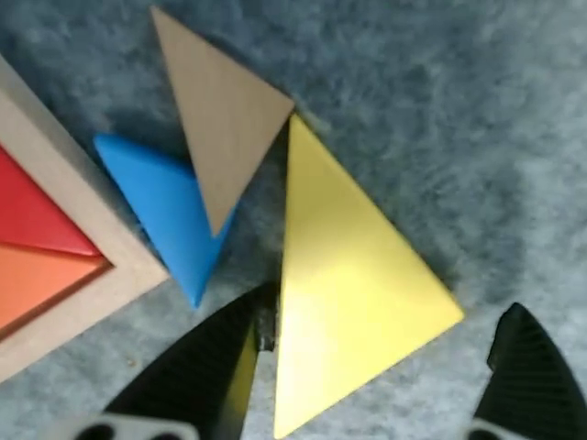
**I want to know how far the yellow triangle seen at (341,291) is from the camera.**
I'd say 108 millimeters.

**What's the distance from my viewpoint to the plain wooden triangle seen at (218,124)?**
About 87 millimeters from the camera.

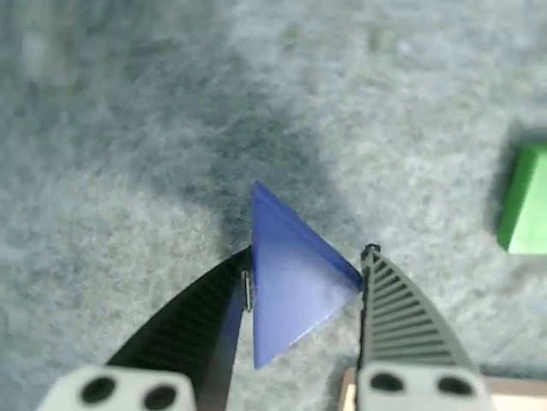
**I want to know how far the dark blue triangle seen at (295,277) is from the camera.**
I'd say 122 millimeters.

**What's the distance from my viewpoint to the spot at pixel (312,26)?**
About 111 millimeters from the camera.

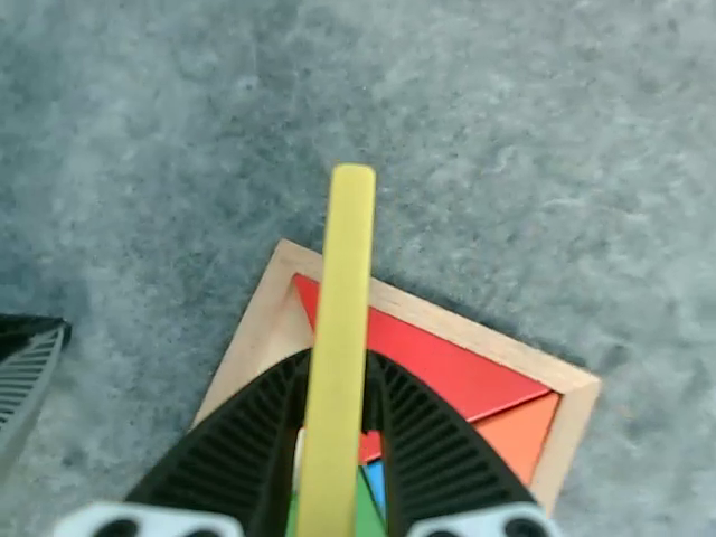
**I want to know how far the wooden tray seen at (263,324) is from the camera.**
I'd say 181 millimeters.

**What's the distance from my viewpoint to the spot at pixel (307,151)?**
About 197 millimeters from the camera.

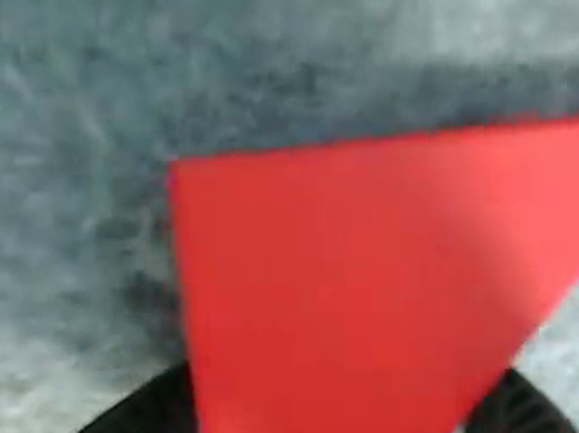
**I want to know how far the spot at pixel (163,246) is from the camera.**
I'd say 95 millimeters.

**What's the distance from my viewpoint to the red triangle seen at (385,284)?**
About 88 millimeters from the camera.

